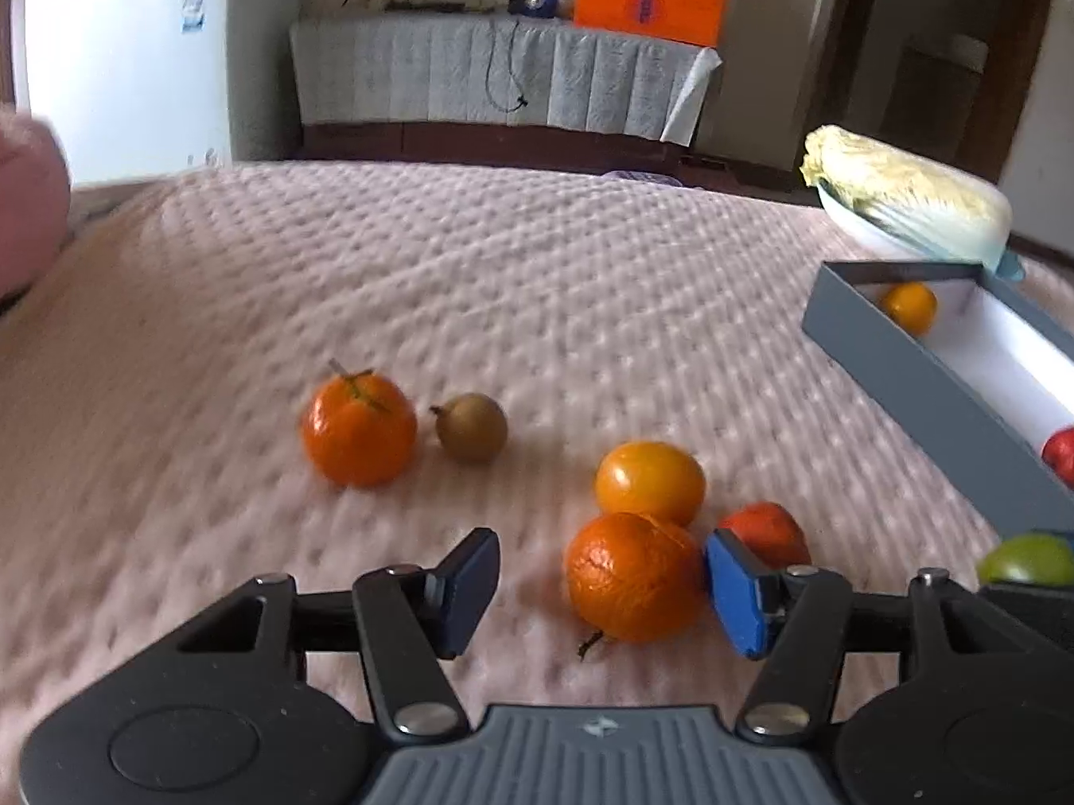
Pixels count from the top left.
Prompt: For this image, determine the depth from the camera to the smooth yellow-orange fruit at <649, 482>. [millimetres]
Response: 181

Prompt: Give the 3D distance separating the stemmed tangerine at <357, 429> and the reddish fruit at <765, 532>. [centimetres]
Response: 12.6

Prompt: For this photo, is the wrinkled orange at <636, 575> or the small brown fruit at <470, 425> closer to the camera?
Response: wrinkled orange

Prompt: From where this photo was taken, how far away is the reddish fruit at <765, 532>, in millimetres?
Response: 154

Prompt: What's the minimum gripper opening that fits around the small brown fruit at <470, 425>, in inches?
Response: 1.0

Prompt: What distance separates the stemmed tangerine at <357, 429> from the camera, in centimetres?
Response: 17.6

